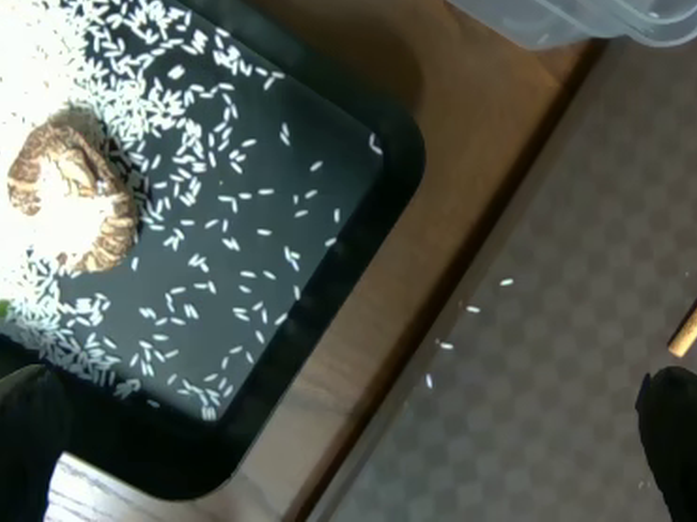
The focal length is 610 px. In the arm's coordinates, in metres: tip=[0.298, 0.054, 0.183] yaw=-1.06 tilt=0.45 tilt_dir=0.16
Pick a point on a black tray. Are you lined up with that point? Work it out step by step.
Black tray: at (175, 455)
Going straight down, the gripper lands at: (287, 244)
Offset right in the picture ≈ -0.049 m
Offset up in the picture ≈ -0.094 m
Picture right, in the arm's axes = (cos(yaw), sin(yaw)) = (cos(-1.06), sin(-1.06)) = (0.489, -0.872)
Picture up, in the arm's axes = (-sin(yaw), cos(yaw)) = (0.872, 0.489)
Move = offset right * picture right + offset up * picture up = -0.049 * (0.489, -0.872) + (-0.094) * (0.872, 0.489) = (-0.106, -0.003) m
New position = tip + move = (0.298, 0.054) + (-0.106, -0.003) = (0.192, 0.051) m
Length of the move = sqrt((-0.106)^2 + (-0.003)^2) = 0.106 m
Lined up (within 0.02 m)? 0.106 >= 0.02, so no
